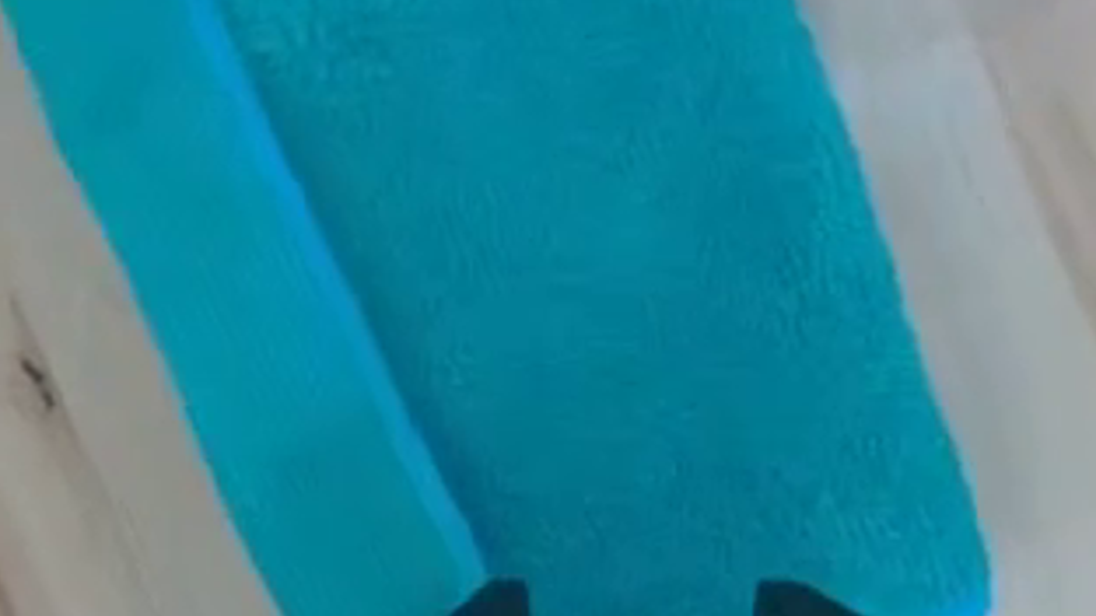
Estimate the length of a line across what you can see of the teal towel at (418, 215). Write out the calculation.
Actual size ≈ 12.7 cm
Edges: (152, 319), (815, 63)
Size in the image = √((815 − 152)² + (319 − 63)²) = 711 px
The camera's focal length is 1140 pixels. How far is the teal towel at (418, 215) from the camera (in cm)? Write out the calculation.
Depth = focal length × actual size ÷ size in the image = 1140 × 12.7 ÷ 711 = 20.4 cm
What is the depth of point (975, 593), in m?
0.21
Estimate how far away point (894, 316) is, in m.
0.20
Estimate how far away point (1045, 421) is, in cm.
20.4
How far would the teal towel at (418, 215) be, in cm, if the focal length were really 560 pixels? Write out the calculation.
Depth = focal length × actual size ÷ size in the image = 560 × 12.7 ÷ 711 = 10.0 cm
